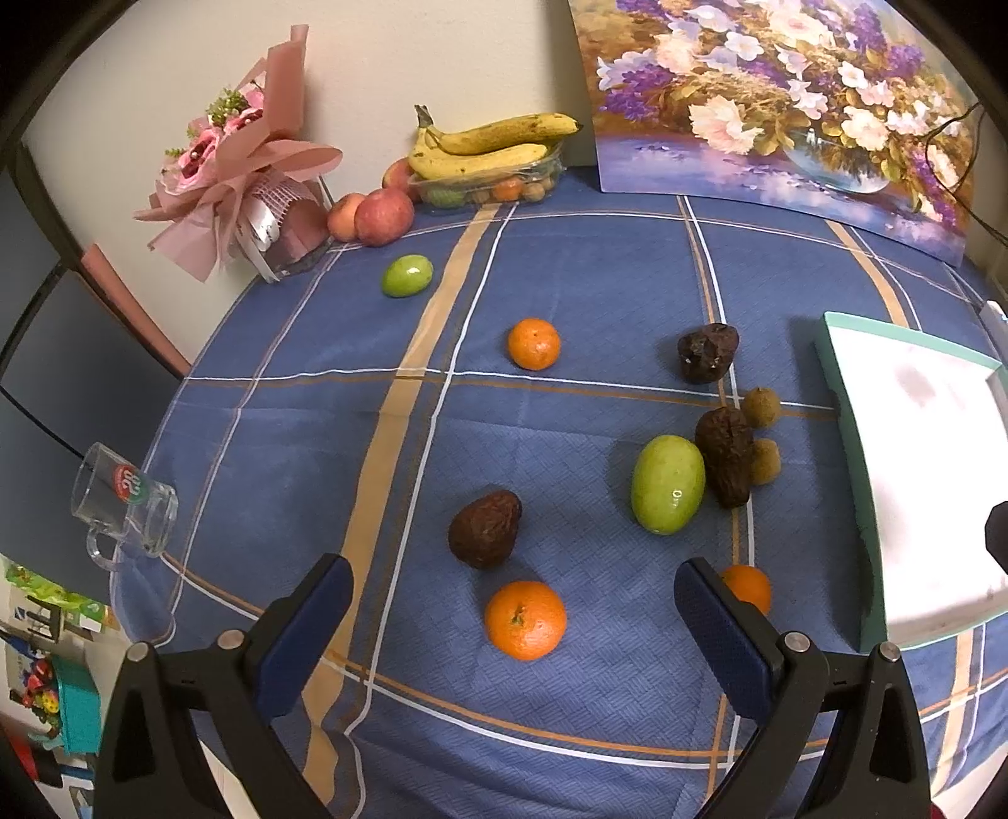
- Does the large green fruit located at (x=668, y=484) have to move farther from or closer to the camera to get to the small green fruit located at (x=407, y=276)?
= farther
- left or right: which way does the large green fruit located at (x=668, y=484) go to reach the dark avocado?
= left
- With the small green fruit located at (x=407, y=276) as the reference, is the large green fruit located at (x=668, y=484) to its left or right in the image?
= right
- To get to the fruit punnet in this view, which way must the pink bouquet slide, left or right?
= right
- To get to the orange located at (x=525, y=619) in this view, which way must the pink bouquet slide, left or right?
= right
